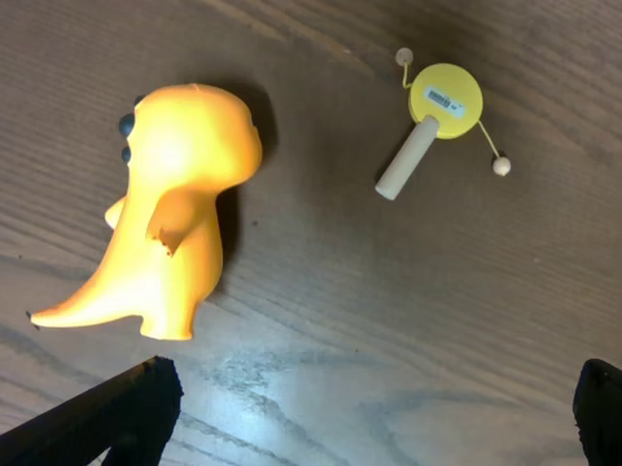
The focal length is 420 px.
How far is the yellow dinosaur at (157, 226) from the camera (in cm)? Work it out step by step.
Physical size ≈ 13.1 cm
Opposite edges: (115, 319), (220, 90)
Apparent size = √((220 − 115)² + (319 − 90)²) = 252 px
Distance from the camera = focal length × physical size / apparent size = 420 × 13.1 / 252 = 21.8 cm
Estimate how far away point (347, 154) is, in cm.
28.1
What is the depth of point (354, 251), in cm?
28.0
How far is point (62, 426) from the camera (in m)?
0.066
